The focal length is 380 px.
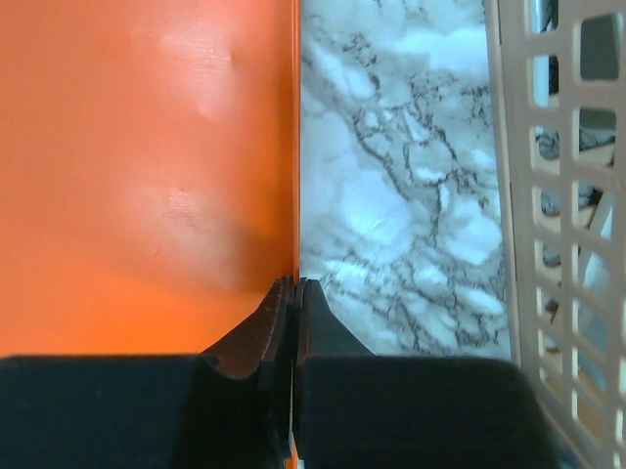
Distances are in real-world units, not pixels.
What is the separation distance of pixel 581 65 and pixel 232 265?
0.127 metres

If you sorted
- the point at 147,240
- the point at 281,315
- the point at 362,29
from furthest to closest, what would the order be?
the point at 147,240
the point at 362,29
the point at 281,315

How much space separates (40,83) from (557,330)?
199mm

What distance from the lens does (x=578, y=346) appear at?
0.126 meters

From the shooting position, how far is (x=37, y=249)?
0.486 ft

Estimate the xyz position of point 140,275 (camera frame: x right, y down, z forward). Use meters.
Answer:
(-0.070, 0.014, 0.153)

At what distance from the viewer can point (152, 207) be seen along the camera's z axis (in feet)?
0.470

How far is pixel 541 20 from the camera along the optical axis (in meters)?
0.103

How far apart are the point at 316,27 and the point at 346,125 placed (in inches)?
1.31

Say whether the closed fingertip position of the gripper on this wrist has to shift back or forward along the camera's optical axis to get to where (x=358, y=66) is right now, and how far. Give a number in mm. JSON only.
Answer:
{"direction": "back", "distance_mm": 19}

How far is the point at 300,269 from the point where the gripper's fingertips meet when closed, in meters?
0.013

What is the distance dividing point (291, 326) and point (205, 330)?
80 millimetres

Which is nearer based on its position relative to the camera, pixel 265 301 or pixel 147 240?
pixel 265 301

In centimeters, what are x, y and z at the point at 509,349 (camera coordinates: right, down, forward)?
(9.1, 5.2, 18.0)

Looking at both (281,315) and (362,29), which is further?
(362,29)

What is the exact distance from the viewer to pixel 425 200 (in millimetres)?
150

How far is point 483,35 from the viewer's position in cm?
12.8

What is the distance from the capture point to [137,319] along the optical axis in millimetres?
160

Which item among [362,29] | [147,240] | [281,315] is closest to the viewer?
[281,315]

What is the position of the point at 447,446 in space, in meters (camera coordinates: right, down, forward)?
(0.010, 0.016, 0.029)

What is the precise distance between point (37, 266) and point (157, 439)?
0.156 metres

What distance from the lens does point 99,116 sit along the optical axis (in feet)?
0.430

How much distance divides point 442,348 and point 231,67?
149 millimetres

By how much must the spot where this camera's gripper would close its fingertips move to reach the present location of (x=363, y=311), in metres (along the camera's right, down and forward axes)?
(0.027, 0.013, 0.020)

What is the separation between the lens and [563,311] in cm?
12.8

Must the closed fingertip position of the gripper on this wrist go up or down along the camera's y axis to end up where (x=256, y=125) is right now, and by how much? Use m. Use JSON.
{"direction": "up", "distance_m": 0.059}

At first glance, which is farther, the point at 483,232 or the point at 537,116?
the point at 483,232
